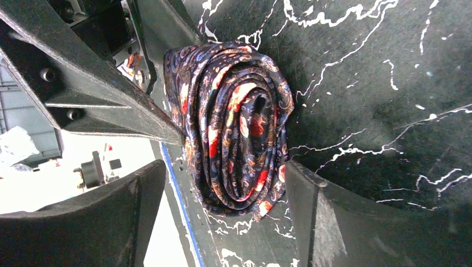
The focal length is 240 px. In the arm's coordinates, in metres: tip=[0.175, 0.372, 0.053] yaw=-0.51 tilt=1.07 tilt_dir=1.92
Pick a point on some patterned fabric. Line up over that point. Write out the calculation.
Patterned fabric: pixel (228, 93)
Going straight down, the gripper lands at: (223, 164)
Gap right in the image: about 0.013 m
Gap up in the image: about 0.044 m
Image right, in the arm's axes = (cos(yaw), sin(yaw)) = (cos(-0.51), sin(-0.51)) = (0.873, -0.488)
Image up, in the arm's axes = (-sin(yaw), cos(yaw)) = (0.488, 0.873)
Move = gap right * image right + gap up * image up = 0.013 * (0.873, -0.488) + 0.044 * (0.488, 0.873) = (0.033, 0.032) m
New position = tip + move = (0.175, 0.372) + (0.033, 0.032) = (0.208, 0.404) m
Length of the move = sqrt(0.033^2 + 0.032^2) = 0.046 m
Lined up before moving (within 0.02 m)? 0.046 >= 0.02, so no
